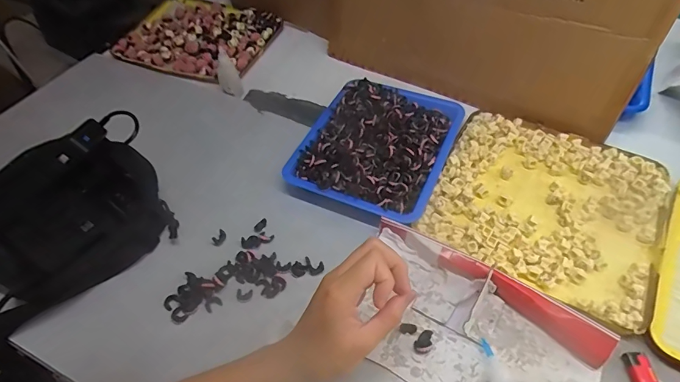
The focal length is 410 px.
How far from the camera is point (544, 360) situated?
0.36 m

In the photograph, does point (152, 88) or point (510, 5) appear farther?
point (152, 88)

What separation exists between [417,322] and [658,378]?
0.674ft

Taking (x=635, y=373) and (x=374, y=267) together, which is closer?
(x=374, y=267)

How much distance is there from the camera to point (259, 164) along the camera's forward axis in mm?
522

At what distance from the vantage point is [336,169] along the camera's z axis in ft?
1.53

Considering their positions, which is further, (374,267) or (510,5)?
(510,5)

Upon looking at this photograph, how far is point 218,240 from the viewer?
449 millimetres

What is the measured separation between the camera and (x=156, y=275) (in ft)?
1.46

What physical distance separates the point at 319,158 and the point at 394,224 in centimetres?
11.8

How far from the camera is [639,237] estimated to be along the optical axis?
1.426 ft

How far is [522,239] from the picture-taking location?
43.2cm

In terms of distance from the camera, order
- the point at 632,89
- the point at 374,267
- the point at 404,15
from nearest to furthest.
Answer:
the point at 374,267
the point at 632,89
the point at 404,15

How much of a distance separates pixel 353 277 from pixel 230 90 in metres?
0.43

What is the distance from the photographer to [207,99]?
61.6cm

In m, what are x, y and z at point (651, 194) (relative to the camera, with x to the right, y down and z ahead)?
(0.353, 0.004, 0.461)

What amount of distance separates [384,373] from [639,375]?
8.56 inches

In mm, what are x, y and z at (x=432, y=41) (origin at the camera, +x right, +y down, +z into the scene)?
(128, -208, 574)

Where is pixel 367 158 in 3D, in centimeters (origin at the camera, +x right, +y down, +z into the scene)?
(3.2, -3.7, 47.8)

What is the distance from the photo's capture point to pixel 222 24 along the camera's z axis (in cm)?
70.5

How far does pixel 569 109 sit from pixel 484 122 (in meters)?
0.11

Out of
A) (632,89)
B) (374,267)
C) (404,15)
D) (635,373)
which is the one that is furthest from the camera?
(404,15)

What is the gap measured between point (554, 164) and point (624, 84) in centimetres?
11.9
